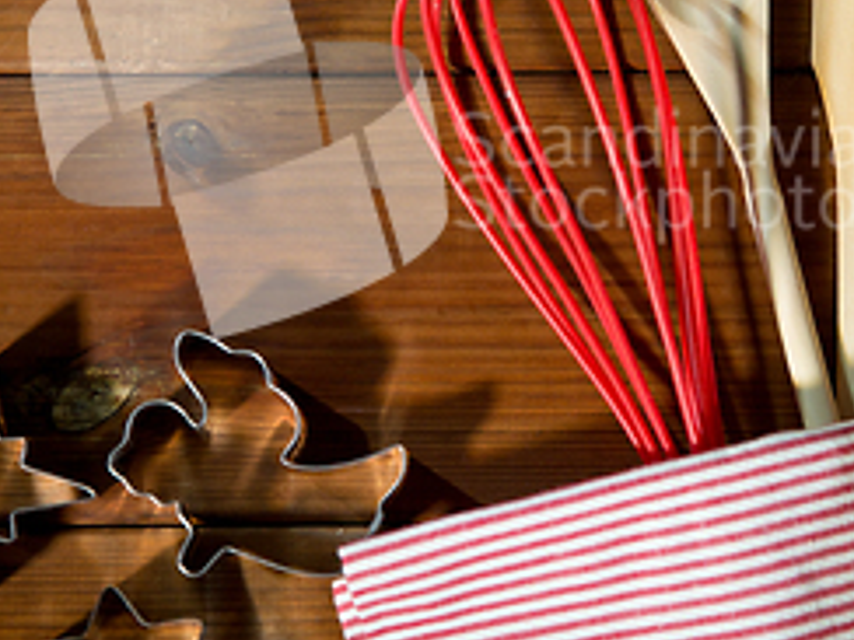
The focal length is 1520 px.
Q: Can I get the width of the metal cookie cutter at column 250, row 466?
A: about 7.7 centimetres
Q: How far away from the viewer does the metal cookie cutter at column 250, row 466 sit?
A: about 45.4 centimetres
